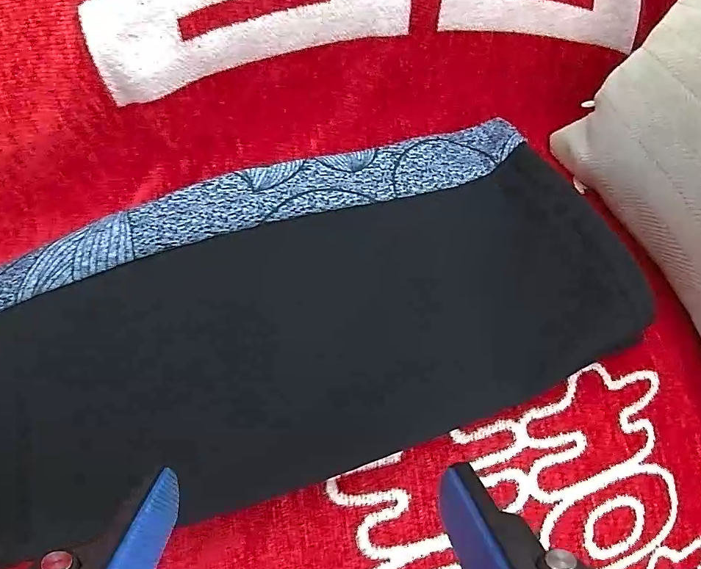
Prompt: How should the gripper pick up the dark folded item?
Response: Pinch the fabric gently, keeping the folds together.

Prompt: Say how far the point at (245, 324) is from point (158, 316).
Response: around 0.04 m

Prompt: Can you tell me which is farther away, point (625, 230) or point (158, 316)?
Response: point (625, 230)

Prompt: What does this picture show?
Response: A folded black cloth with a patterned blue-grey edge lies on a red and white fabric, with two blue-tipped gripper fingers in front and a pale quilted item at the right.

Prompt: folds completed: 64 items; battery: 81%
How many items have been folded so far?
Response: 64 items

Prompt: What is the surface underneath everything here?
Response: It is a red fabric with white designs on it.

